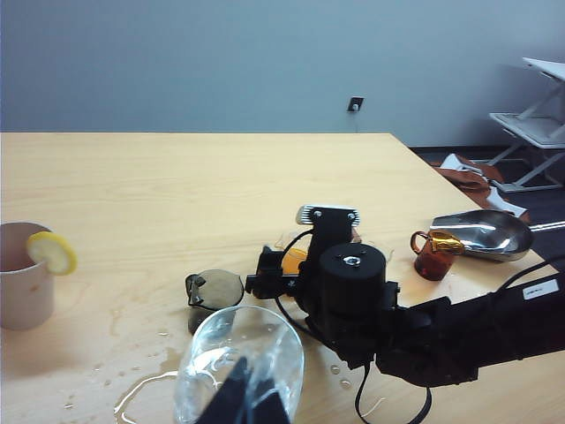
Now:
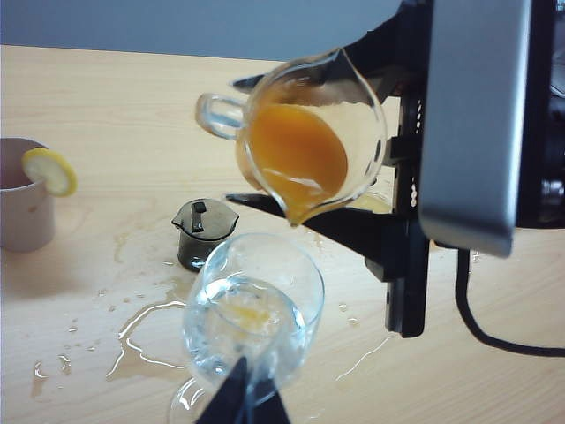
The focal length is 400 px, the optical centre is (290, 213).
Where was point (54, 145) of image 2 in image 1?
[54, 224]
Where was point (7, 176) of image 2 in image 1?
[9, 259]
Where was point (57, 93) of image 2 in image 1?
[58, 174]
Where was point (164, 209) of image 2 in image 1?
[158, 280]
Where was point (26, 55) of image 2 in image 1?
[29, 140]
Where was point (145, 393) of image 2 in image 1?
out of view
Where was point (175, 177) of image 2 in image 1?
[168, 248]
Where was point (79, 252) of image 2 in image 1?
[75, 327]
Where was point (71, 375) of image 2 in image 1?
out of view
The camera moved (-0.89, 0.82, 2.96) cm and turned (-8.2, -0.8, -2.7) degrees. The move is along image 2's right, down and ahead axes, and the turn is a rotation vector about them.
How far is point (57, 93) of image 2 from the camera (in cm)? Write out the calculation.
Match in image 1: (58, 174)
Lens distortion: small
With the camera's turn undone = (58, 174) rotated by (8.2, 0.8, 2.7) degrees = (63, 104)
Parallax in y = 104 - 93 = 11 px
Pixels from centre = 104 - 213 = -109 px
Depth = (focal length * move down - pixels from centre * move ahead) / parallax = (400 * 0.82 - (-109) * 2.96) / 11 = (328 - (-322.64)) / 11 = 650.64 / 11 = 59.1 cm
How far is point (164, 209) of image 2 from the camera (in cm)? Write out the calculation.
Match in image 1: (158, 280)
Lens distortion: small
With the camera's turn undone = (158, 280) rotated by (8.2, 0.8, 2.7) degrees = (164, 216)
Parallax in y = 216 - 209 = 7 px, too small to triangulate
Estimated depth: about 48.3 cm
